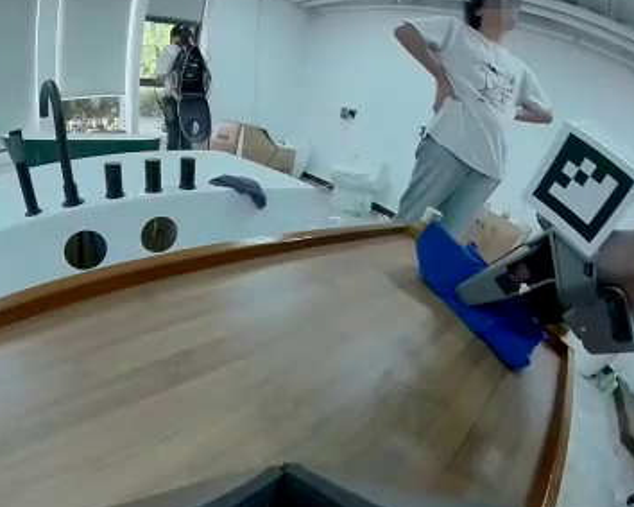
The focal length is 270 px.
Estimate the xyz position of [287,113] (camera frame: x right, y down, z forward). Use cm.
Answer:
(-39.9, -212.6, 410.6)

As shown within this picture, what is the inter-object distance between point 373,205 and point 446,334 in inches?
134.52

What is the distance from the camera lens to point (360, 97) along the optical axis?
3450 mm

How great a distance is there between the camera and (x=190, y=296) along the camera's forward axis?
6.94 inches

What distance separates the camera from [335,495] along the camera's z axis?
6.3 cm

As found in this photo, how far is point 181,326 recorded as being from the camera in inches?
5.94

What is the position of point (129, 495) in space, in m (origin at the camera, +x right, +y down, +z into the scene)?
(-0.076, 0.094, 0.065)

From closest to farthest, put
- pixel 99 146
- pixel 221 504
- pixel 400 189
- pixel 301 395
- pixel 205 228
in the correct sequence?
pixel 221 504
pixel 301 395
pixel 205 228
pixel 99 146
pixel 400 189

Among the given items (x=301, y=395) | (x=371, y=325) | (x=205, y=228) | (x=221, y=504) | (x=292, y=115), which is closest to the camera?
(x=221, y=504)

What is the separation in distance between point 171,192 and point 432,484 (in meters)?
0.795

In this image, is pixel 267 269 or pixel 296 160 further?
pixel 296 160

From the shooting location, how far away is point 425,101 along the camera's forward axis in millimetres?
2994

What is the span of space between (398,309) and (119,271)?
9.03 inches

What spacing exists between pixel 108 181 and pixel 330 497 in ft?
2.494

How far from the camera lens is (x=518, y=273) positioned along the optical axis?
20.9 centimetres

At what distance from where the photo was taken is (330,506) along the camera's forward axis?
59 millimetres

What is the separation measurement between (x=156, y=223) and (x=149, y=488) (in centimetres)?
73.3

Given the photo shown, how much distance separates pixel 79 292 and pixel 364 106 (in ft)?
12.718

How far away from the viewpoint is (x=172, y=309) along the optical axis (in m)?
0.161

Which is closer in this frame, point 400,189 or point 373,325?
point 373,325

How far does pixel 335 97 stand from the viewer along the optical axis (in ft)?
11.981

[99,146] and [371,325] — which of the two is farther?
[99,146]

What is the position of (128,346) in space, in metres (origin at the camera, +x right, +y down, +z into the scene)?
(-0.108, 0.048, 0.126)
